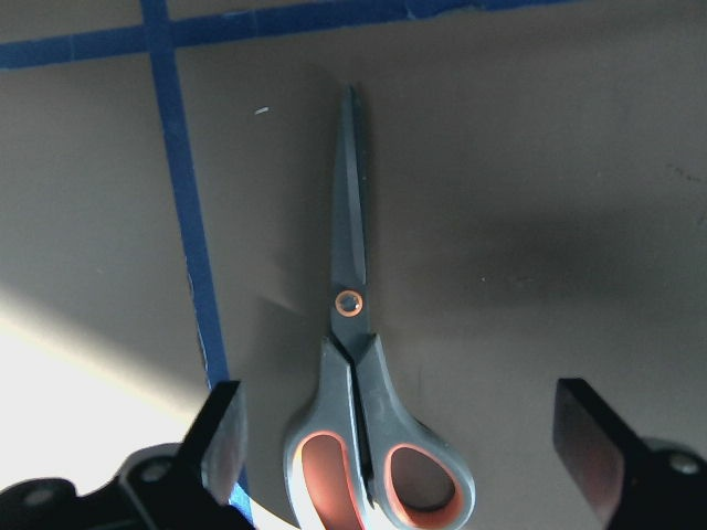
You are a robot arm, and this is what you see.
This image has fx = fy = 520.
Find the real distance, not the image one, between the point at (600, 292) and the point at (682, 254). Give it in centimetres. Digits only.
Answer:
3.2
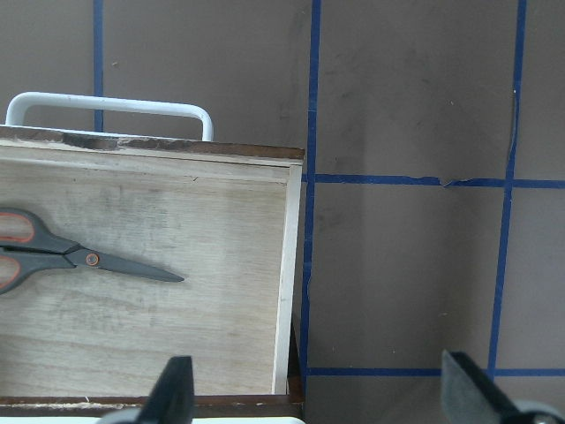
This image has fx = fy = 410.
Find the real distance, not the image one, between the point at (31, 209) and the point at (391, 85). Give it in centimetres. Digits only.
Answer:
38.9
